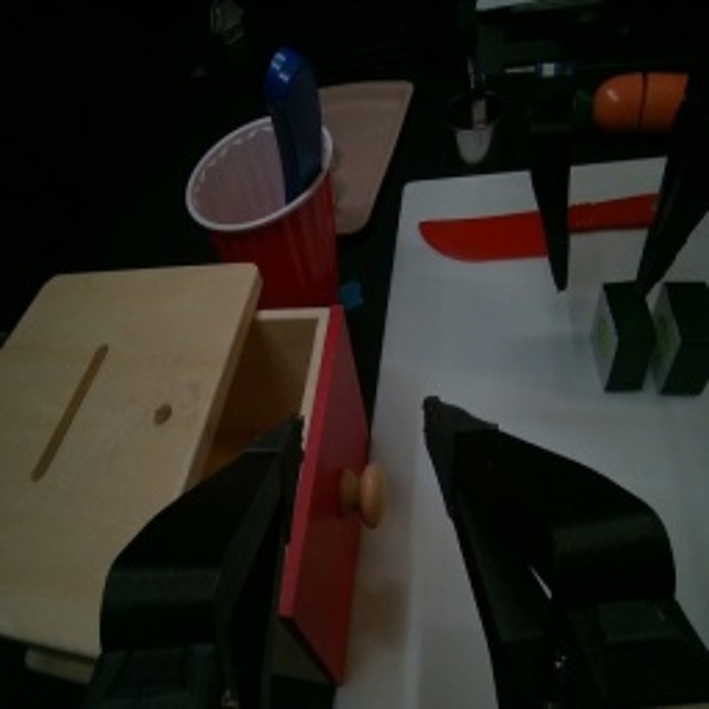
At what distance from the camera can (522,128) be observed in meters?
0.398

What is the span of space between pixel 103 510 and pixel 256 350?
9.0cm

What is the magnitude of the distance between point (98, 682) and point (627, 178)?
0.394 m

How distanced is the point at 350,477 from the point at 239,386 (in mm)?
87

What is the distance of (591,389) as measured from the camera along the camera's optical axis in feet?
0.822

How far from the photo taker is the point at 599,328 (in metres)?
0.250

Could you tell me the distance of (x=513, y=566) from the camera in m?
0.110

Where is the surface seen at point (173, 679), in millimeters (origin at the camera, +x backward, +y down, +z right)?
(-66, 37, -29)

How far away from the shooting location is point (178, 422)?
0.585ft

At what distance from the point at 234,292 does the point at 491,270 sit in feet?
0.636

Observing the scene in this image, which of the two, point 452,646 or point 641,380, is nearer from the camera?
point 452,646

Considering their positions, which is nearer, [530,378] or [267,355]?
[267,355]

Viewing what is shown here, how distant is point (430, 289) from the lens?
1.054 ft

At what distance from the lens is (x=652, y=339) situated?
0.219 meters

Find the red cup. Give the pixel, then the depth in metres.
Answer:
(264, 200), 0.314 metres

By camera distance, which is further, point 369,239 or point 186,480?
point 369,239

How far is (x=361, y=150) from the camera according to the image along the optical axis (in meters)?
0.442

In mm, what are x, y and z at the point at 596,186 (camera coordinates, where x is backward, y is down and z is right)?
(-334, -104, 191)

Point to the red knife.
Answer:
(535, 228)
